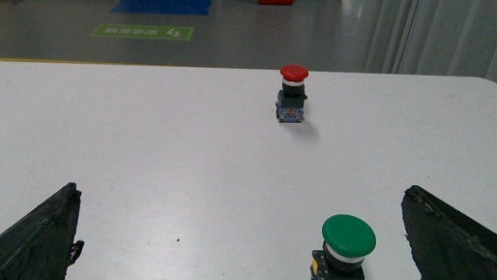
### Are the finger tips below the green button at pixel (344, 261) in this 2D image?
no

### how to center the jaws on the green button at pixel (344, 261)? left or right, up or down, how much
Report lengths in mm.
right 90 millimetres; down 155 millimetres

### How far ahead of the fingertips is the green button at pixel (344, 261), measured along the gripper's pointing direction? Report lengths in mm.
102 millimetres

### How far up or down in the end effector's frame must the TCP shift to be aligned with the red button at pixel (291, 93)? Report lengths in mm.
down 171 millimetres

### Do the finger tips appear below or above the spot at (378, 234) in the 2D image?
above

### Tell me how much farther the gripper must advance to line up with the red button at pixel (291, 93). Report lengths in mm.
382 millimetres

